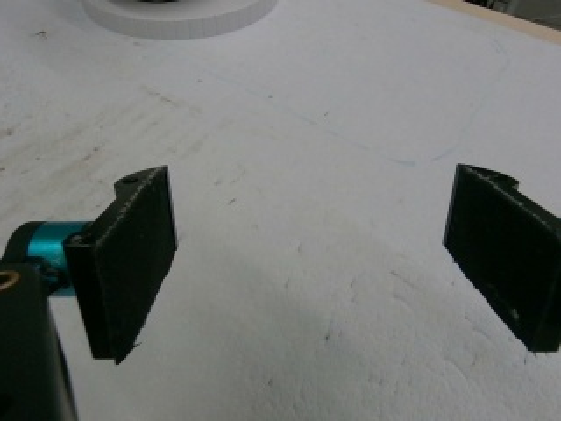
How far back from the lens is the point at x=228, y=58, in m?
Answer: It's roughly 0.269 m from the lens.
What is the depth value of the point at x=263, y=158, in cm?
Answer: 20.9 cm or so.
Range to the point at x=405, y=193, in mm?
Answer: I'd estimate 197 mm.
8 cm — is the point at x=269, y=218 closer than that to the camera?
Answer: no
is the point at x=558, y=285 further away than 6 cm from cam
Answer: yes
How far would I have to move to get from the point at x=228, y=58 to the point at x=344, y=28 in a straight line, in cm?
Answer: I'd say 10.0 cm.
